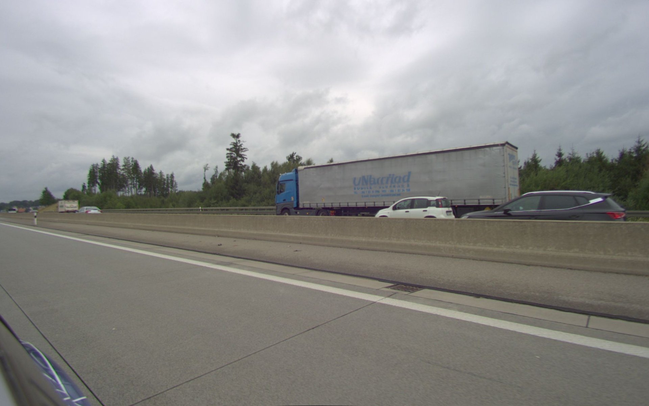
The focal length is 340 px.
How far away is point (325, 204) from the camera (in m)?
22.8

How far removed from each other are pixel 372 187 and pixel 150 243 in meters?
12.4

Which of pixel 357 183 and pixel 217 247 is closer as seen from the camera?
pixel 217 247

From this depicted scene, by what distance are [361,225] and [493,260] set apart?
3.55 m

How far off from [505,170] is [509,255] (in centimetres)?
1015

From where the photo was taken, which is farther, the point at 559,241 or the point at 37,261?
the point at 37,261

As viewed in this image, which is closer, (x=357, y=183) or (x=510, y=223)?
(x=510, y=223)

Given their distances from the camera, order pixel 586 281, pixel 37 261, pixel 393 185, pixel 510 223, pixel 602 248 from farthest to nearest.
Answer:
pixel 393 185 > pixel 37 261 > pixel 510 223 > pixel 602 248 > pixel 586 281

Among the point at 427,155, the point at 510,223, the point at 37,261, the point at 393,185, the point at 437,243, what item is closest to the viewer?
the point at 510,223

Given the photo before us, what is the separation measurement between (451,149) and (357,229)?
10.1 metres

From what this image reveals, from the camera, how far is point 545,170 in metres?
14.7

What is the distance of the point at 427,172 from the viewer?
18.2 metres

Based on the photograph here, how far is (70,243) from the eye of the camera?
1481 centimetres

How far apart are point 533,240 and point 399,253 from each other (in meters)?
2.99

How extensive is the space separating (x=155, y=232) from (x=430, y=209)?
1407 cm

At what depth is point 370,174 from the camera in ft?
67.3

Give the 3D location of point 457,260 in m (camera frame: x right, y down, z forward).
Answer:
(3.12, 1.28, 7.66)

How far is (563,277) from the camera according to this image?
5.91 meters

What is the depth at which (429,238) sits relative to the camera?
8.30m

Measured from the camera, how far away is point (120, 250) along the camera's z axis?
39.8ft

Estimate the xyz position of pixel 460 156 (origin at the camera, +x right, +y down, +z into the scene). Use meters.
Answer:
(7.13, -2.24, 17.05)

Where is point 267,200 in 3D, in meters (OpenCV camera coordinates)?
(-10.83, -0.26, 70.38)

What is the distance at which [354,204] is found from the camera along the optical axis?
21357 millimetres
